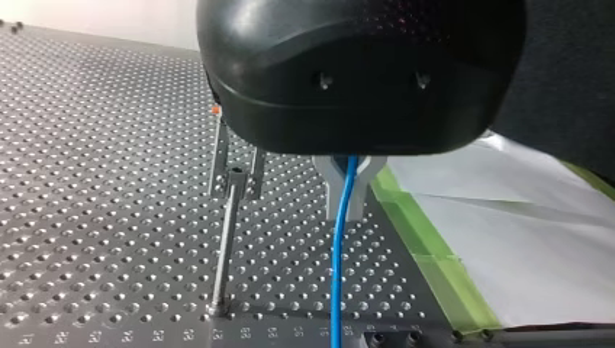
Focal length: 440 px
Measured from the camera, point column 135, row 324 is 30.8 centimetres away.
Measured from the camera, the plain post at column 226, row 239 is 29.6 centimetres away.
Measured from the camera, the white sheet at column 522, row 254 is 49.7 centimetres away.
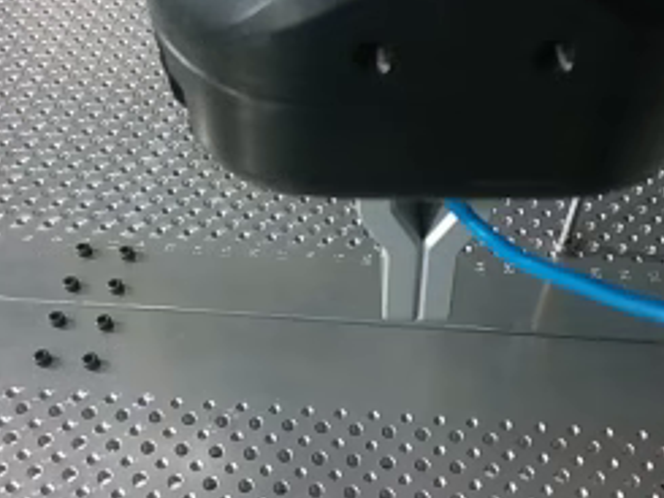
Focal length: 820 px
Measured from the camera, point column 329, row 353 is 52.5 centimetres away.
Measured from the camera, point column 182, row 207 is 61.1 centimetres away.
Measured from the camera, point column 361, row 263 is 57.4 centimetres away.
